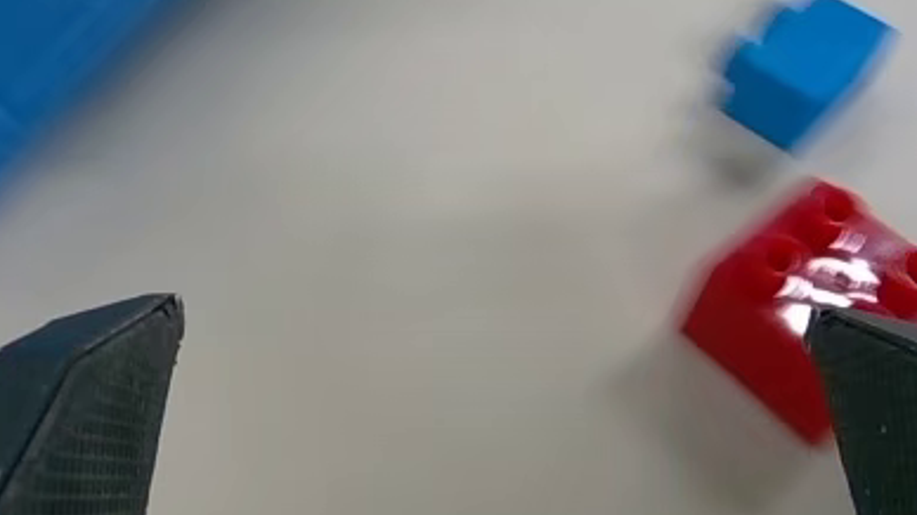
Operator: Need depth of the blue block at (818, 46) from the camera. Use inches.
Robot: 7.5 inches
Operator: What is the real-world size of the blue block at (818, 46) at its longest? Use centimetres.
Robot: 3.5 centimetres
